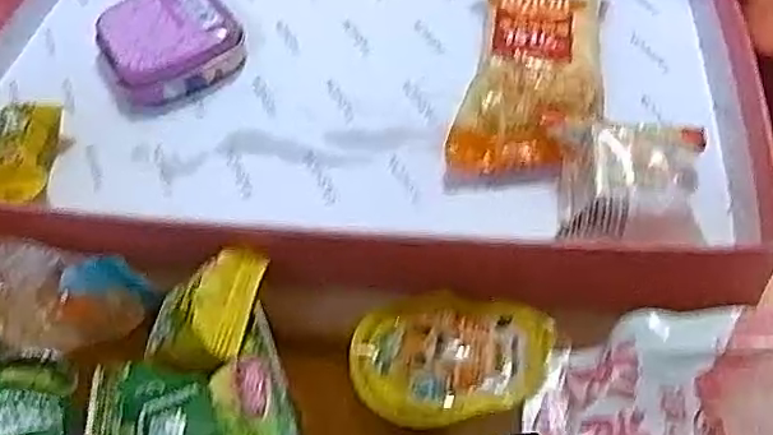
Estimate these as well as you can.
Query: In OpenGL-style texture coordinates with v = 0 at the bottom of the image, which has the greater v, the long orange cracker pack at (530, 68) or the yellow-lidded jelly cup at (453, 366)?
Result: The long orange cracker pack.
Query: In a frame centered on the yellow sweet at (17, 152) with image x pointing right, is the x coordinate of the long orange cracker pack at (530, 68) positive or negative?
Result: Positive.
Query: Along the camera's left-right direction, which way would the yellow sweet at (17, 152) have to move to get closer to the long orange cracker pack at (530, 68): left or right?
Result: Right.
